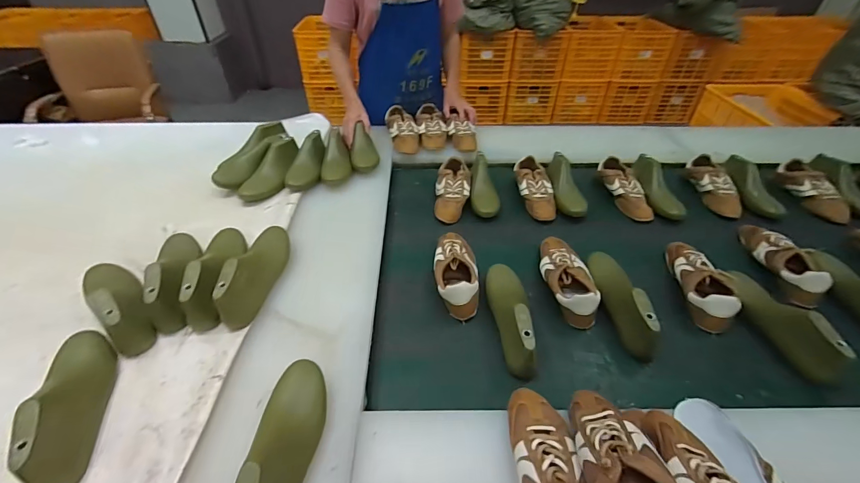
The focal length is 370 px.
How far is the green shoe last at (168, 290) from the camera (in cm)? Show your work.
Edges: (181, 233), (159, 333)
True size ~ 21.1 cm
Size in the image = sqrt((181 - 159)**2 + (333 - 233)**2) = 102 px
Distance = focal length * true size / size in the image = 370 * 21.1 / 102 = 76.5 cm
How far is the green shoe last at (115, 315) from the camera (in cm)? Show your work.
Edges: (95, 264), (148, 349)
True size ~ 19.1 cm
Size in the image = sqrt((148 - 95)**2 + (349 - 264)**2) = 100 px
Distance = focal length * true size / size in the image = 370 * 19.1 / 100 = 70.7 cm
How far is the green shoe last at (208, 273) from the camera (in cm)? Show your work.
Edges: (231, 228), (193, 330)
True size ~ 22.8 cm
Size in the image = sqrt((231 - 193)**2 + (330 - 228)**2) = 109 px
Distance = focal length * true size / size in the image = 370 * 22.8 / 109 = 77.4 cm
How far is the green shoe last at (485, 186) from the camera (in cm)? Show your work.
Edges: (476, 153), (492, 218)
True size ~ 19.4 cm
Size in the image = sqrt((492 - 476)**2 + (218 - 153)**2) = 67 px
Distance = focal length * true size / size in the image = 370 * 19.4 / 67 = 107.1 cm
